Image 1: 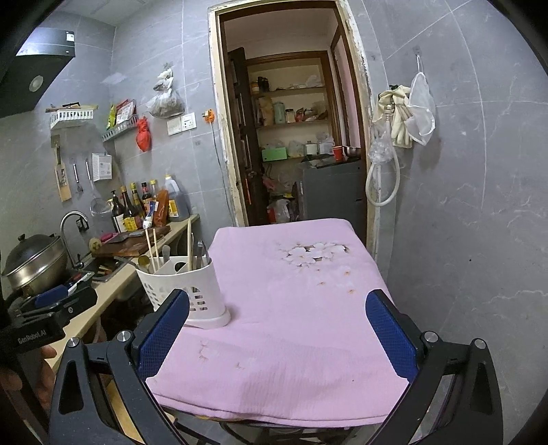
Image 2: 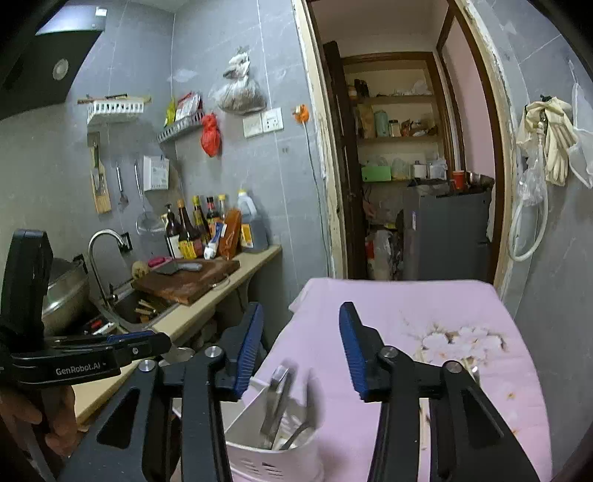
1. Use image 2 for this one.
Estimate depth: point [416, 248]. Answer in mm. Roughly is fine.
Roughly 1135 mm from the viewpoint.
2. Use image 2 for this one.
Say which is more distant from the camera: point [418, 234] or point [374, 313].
Point [418, 234] is more distant.
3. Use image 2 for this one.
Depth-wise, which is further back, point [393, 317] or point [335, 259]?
My answer is point [335, 259].
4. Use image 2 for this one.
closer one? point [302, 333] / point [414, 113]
Point [302, 333], it seems.
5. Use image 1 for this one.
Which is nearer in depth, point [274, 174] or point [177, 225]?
Point [177, 225], it seems.
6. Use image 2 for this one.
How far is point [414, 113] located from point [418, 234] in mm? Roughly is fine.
roughly 1318 mm
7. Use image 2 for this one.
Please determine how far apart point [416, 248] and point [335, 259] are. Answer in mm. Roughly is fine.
563 mm or so.
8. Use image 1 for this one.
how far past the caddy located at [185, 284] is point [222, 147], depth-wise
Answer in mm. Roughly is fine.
Point [222, 147] is farther by 636 mm.
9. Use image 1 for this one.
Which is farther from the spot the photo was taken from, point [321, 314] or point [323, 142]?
Probably point [323, 142].
